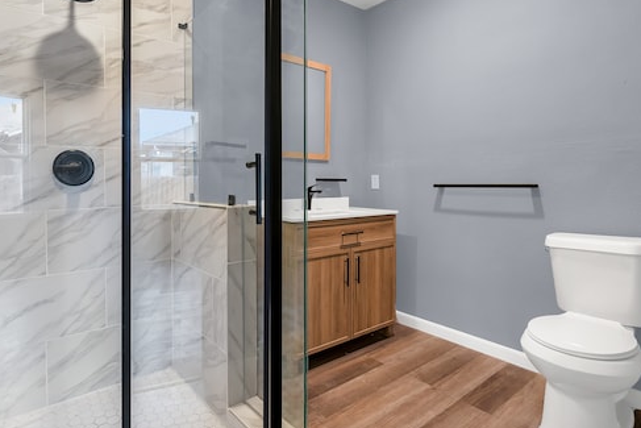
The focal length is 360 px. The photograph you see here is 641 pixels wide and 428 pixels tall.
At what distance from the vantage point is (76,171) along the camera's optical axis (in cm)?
158

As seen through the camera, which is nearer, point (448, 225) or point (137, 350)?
point (137, 350)

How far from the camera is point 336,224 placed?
2077 millimetres

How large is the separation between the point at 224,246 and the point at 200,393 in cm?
68

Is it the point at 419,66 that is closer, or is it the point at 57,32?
the point at 57,32

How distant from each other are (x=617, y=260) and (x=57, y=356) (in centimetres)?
252

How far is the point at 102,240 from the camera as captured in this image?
1691mm

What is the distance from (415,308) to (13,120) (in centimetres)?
257

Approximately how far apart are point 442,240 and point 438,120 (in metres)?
0.81

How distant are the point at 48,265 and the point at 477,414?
80.5 inches

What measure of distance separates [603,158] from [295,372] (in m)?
1.82

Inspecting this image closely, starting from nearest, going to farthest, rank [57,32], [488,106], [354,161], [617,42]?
[57,32]
[617,42]
[488,106]
[354,161]

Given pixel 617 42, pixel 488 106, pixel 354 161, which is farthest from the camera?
pixel 354 161

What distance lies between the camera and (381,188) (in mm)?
2822

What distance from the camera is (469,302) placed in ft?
7.81

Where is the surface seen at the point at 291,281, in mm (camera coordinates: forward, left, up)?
(1070, 88, -194)

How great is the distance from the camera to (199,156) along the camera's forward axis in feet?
5.40

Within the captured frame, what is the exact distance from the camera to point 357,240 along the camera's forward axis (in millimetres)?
2197

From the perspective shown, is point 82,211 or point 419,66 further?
point 419,66

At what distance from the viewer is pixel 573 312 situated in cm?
180

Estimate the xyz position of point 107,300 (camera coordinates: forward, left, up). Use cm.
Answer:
(172, 104, -42)

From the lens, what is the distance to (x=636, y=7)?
1.72 m

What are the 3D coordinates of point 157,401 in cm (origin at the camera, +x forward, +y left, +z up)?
(161, 72, -82)
